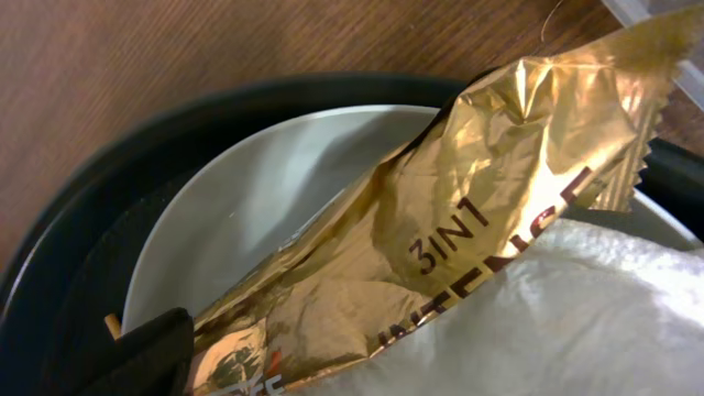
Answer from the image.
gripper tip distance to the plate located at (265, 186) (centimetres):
5
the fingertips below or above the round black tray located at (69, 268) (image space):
below
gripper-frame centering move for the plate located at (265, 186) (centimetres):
left 3 and up 3
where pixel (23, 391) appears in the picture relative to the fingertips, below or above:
below
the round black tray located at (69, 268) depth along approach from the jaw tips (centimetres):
6
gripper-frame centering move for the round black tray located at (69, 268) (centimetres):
left 13 and down 3
